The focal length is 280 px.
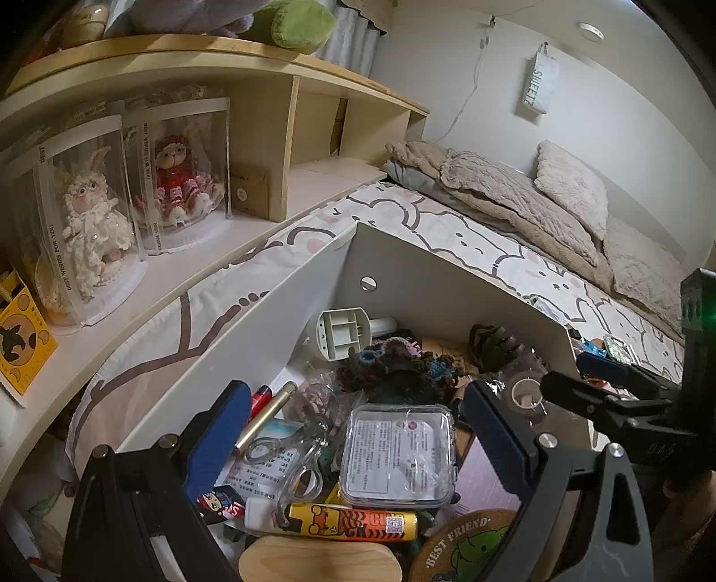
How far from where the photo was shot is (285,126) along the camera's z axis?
1.076 feet

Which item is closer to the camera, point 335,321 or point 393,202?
point 335,321

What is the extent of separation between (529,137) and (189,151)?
4.288ft

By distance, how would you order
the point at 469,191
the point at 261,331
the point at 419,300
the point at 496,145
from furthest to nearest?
the point at 496,145 > the point at 469,191 > the point at 419,300 > the point at 261,331

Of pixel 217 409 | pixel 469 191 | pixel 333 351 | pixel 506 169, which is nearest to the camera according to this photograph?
pixel 217 409

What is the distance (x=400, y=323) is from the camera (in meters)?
0.32

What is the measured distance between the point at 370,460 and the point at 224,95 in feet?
1.50

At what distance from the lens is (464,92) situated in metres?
0.90

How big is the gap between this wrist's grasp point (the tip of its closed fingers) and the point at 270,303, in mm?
75

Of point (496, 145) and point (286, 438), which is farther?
point (496, 145)

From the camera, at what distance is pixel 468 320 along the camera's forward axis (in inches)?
11.00

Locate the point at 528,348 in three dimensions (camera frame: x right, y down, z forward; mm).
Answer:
(174, 43, 233)

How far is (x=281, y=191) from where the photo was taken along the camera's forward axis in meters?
0.40

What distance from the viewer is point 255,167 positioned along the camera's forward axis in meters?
0.38

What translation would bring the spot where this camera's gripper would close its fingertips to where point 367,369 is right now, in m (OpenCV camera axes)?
(0.010, 0.014, 0.078)

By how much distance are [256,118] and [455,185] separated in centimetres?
65.8

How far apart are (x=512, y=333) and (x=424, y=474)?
188 mm

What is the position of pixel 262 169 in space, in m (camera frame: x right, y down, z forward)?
(-0.147, -0.216, 0.379)

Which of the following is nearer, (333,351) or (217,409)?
(217,409)

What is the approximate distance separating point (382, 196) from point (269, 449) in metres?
0.67

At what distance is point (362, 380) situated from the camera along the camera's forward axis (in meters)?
0.21

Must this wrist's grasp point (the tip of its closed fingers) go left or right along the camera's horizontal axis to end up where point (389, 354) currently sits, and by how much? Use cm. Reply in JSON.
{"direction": "right", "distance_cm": 2.7}

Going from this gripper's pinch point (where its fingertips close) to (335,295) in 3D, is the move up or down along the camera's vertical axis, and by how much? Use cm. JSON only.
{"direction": "up", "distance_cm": 4.7}

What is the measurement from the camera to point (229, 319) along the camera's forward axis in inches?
11.13

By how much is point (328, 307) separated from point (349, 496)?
8.12 inches

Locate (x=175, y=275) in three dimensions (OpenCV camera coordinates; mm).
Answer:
(-230, -40, 296)

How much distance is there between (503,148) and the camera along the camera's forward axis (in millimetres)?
978
